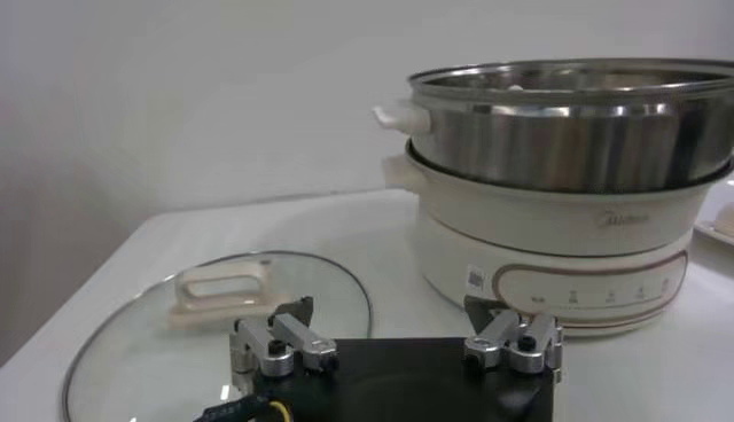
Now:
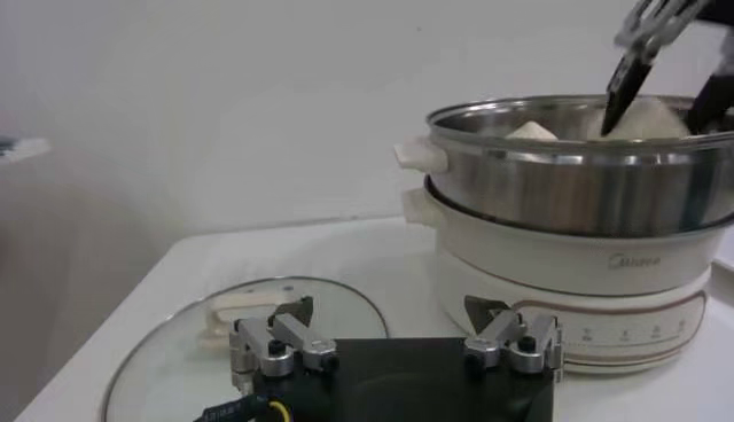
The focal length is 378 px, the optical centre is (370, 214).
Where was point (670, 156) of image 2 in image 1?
[659, 106]
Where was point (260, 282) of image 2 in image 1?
[236, 258]
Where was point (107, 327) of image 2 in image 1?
[69, 308]
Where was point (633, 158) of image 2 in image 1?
[622, 109]
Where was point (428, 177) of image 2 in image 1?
[410, 141]
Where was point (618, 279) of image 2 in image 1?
[605, 238]
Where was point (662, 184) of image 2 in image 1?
[650, 136]
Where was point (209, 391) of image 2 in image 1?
[182, 370]
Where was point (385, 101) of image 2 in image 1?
[364, 69]
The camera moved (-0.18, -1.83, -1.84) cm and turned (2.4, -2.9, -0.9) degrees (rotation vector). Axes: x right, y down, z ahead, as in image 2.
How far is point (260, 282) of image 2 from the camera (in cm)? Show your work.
In image 1: (236, 258)
Lens distortion: small
With the camera's turn undone = (236, 258) rotated by (-2.4, 2.9, 0.9) degrees = (256, 271)
Disparity in y = 271 - 282 = -11 px
Pixels from centre = 271 - 214 = 57 px
Depth = (focal length * move down - pixels from centre * move ahead) / disparity = (378 * (-1.83) - 57 * (-1.84)) / (-11) = (-691.74 - (-104.88)) / (-11) = -586.86 / (-11) = 53.4 cm
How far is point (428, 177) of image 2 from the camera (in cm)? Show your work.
In image 1: (410, 141)
Lens distortion: small
With the camera's turn undone = (410, 141) rotated by (-2.4, 2.9, 0.9) degrees = (430, 158)
Disparity in y = 158 - 177 = -19 px
Pixels from centre = 158 - 214 = -56 px
Depth = (focal length * move down - pixels from centre * move ahead) / disparity = (378 * (-1.83) - (-56) * (-1.84)) / (-19) = (-691.74 - 103.04) / (-19) = -794.78 / (-19) = 41.8 cm
